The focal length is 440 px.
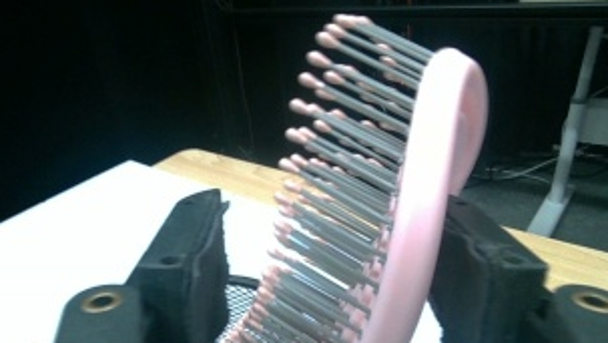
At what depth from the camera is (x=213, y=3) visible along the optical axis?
133.1 cm

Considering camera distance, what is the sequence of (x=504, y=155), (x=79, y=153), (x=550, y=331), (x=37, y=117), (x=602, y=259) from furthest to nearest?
(x=504, y=155) → (x=79, y=153) → (x=37, y=117) → (x=602, y=259) → (x=550, y=331)

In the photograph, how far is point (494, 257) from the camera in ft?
0.241

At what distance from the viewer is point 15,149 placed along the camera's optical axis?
1.078 m

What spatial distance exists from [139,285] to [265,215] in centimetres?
37.1

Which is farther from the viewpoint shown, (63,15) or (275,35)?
(275,35)

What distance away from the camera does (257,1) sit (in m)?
1.440

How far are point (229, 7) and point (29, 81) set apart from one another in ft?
1.995

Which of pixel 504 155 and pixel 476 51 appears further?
pixel 504 155

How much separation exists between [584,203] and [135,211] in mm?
1586

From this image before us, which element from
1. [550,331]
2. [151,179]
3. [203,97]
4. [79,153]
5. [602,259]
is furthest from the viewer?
[203,97]

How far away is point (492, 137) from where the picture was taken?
1.639 metres

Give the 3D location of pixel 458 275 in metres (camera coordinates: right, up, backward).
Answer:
(0.029, -0.020, -0.083)

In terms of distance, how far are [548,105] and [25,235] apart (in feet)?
5.893

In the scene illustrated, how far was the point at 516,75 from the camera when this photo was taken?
1.636 m

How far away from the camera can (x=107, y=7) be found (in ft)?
3.913

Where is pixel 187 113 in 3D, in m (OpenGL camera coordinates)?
(-0.395, 0.196, -1.471)

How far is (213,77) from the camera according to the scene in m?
1.416

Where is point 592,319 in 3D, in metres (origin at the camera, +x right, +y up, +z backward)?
(0.041, -0.021, -0.063)

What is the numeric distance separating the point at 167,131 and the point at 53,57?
0.410m

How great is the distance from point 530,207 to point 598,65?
0.513 metres

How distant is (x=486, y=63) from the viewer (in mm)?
1552

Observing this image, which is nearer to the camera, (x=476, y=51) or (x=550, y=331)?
(x=550, y=331)
